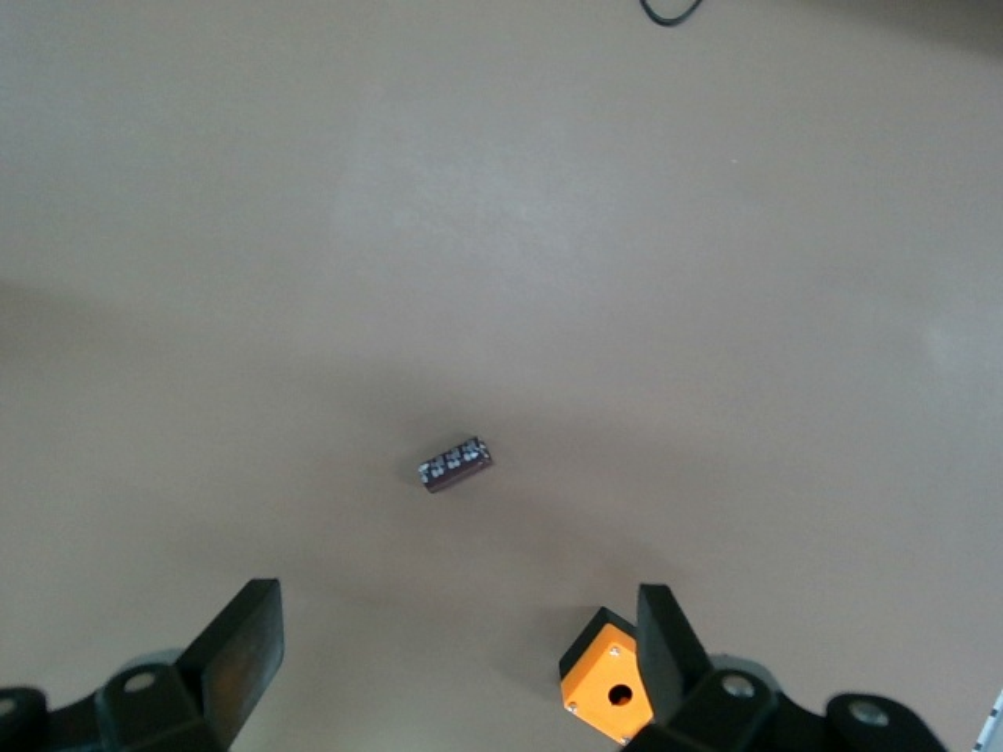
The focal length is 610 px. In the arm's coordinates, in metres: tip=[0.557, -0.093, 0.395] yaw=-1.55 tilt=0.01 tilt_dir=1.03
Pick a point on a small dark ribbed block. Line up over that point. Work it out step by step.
Small dark ribbed block: pixel (455, 464)
Where the gripper would land: (492, 394)
Gap right in the image ~ -0.034 m
Gap up in the image ~ -0.059 m
Image right, in the arm's axes = (cos(yaw), sin(yaw)) = (cos(-1.55), sin(-1.55)) = (0.021, -1.000)
Image up, in the arm's axes = (-sin(yaw), cos(yaw)) = (1.000, 0.021)
Move = gap right * image right + gap up * image up = -0.034 * (0.021, -1.000) + (-0.059) * (1.000, 0.021) = (-0.060, 0.033) m
Goal = tip + move = (0.557, -0.093) + (-0.060, 0.033) = (0.497, -0.060) m
Distance to move = sqrt((-0.060)**2 + 0.033**2) = 0.068 m
Lined up before the move (within 0.02 m)? 0.068 >= 0.02, so no
